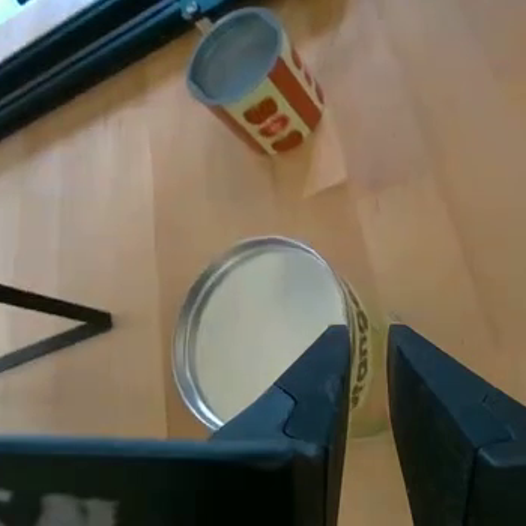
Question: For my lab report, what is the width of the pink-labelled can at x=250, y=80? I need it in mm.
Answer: Something like 57 millimetres.

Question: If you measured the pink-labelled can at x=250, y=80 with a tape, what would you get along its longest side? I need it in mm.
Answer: Best guess, 85 millimetres.

